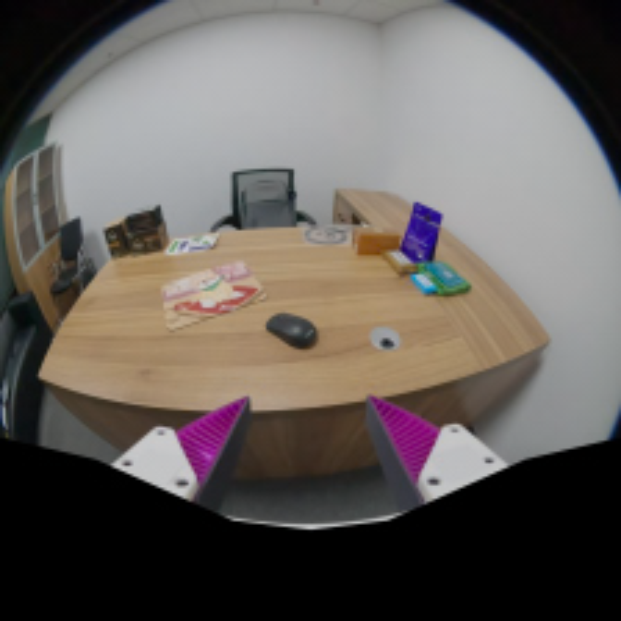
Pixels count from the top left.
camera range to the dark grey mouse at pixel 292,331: 46 centimeters
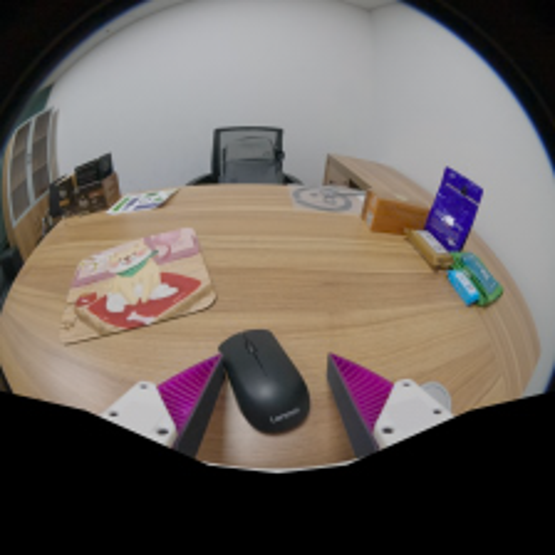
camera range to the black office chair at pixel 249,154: 105 centimeters
